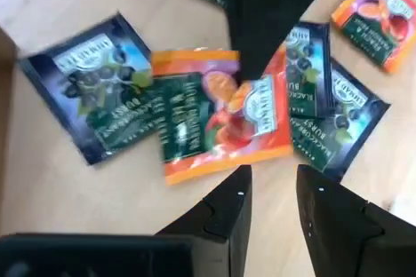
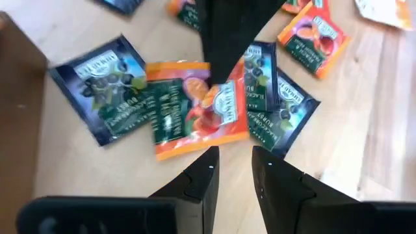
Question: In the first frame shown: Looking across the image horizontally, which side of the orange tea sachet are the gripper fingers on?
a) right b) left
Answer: b)

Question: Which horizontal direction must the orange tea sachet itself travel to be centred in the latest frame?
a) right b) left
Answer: b)

